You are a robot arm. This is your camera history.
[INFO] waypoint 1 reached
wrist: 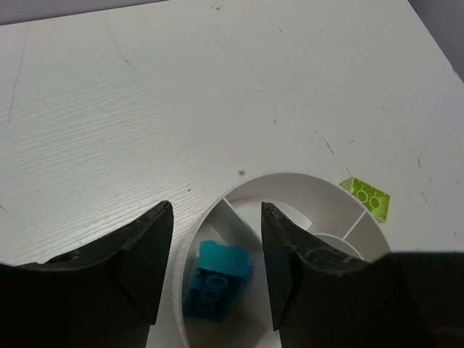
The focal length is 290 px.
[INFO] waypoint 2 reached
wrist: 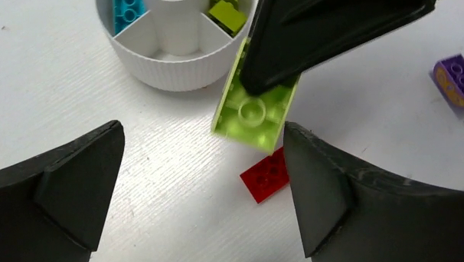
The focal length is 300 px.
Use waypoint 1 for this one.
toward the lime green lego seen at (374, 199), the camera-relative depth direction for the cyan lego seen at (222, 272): farther
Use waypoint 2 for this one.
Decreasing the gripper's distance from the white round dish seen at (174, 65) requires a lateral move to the left.
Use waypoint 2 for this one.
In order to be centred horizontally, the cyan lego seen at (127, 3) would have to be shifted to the right.
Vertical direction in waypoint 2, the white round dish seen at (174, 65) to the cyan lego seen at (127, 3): up.
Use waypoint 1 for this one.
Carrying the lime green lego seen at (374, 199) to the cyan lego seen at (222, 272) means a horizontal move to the left in the frame.
